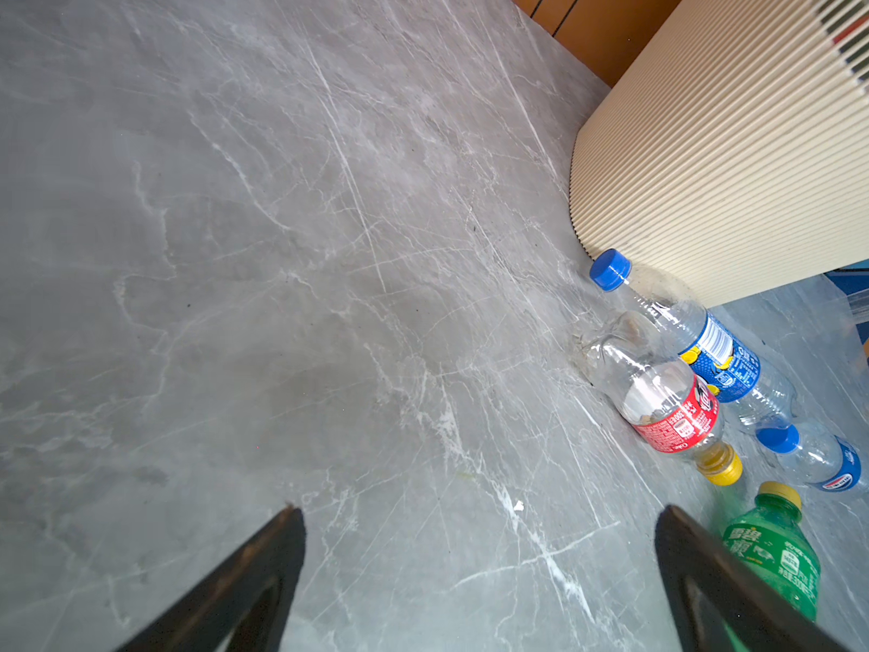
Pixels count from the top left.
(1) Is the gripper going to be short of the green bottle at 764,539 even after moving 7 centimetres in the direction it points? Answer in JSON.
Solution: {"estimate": true}
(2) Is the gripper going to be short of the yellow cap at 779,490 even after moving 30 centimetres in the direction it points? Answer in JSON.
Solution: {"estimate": false}
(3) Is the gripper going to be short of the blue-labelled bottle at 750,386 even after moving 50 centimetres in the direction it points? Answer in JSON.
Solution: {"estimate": false}
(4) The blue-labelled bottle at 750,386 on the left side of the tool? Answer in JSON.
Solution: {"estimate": false}
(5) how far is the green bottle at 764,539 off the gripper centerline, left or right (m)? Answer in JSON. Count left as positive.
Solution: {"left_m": -0.218}
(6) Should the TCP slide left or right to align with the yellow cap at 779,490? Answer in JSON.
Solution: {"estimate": "right"}
